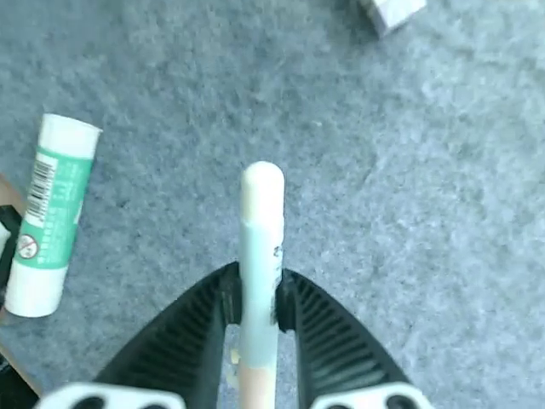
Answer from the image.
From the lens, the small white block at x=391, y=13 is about 13.6 cm away.
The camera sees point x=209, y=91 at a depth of 15.4 cm.
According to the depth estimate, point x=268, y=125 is 15.6 cm from the camera.
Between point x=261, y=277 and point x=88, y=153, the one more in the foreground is point x=261, y=277.
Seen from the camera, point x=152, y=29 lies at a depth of 14.9 cm.
